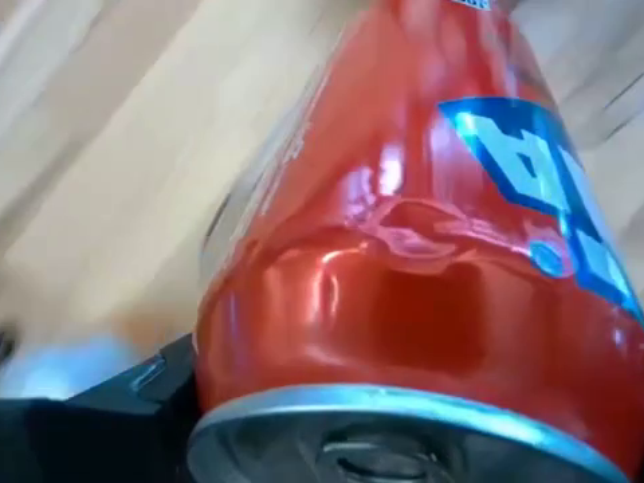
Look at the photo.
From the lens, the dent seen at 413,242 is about 5.7cm away.
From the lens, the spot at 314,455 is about 6.4cm away.
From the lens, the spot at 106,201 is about 31.7cm away.
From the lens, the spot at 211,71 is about 32.1cm away.
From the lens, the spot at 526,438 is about 4.9cm away.
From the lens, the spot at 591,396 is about 5.2cm away.
